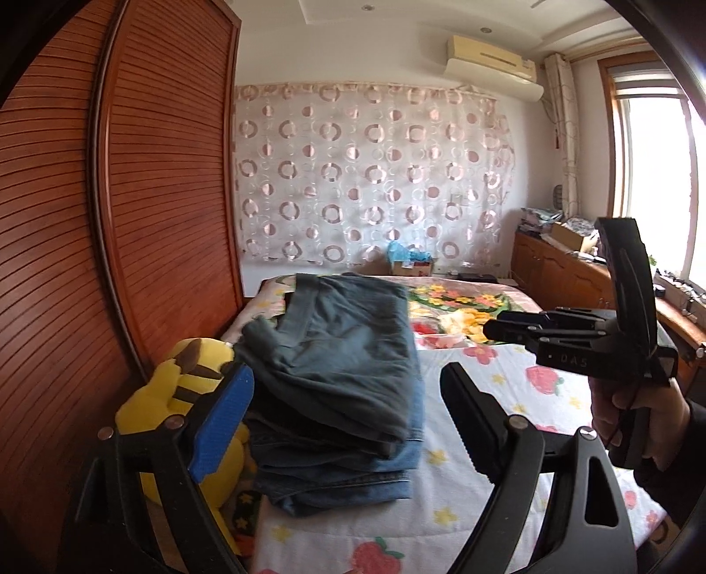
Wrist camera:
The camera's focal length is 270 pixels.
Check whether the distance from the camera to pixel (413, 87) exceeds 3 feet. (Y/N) Y
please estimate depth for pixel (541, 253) 6 feet
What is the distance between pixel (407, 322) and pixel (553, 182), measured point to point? 8 feet
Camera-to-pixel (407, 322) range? 1 foot
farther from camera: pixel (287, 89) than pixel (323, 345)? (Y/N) Y
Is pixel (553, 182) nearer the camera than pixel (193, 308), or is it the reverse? pixel (193, 308)
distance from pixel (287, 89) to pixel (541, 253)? 8 feet
